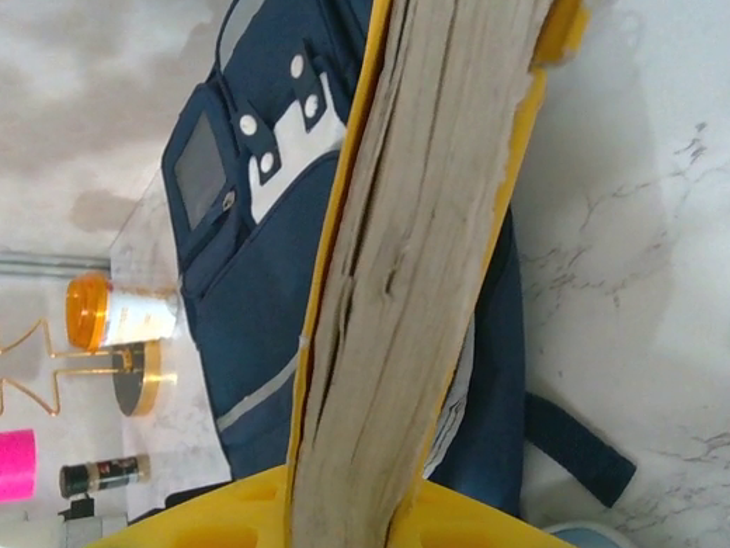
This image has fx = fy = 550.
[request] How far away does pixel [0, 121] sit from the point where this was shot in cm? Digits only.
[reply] 59.5
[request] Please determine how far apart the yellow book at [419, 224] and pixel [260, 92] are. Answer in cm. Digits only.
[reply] 37.4
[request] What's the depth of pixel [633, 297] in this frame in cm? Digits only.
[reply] 25.1
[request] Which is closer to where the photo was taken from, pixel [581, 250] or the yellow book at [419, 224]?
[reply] yellow book at [419, 224]
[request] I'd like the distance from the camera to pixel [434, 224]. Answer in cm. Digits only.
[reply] 6.2
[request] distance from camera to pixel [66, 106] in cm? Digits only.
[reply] 60.0
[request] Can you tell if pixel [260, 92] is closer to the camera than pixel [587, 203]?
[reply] No.
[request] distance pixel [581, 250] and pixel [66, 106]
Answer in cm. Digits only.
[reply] 57.5
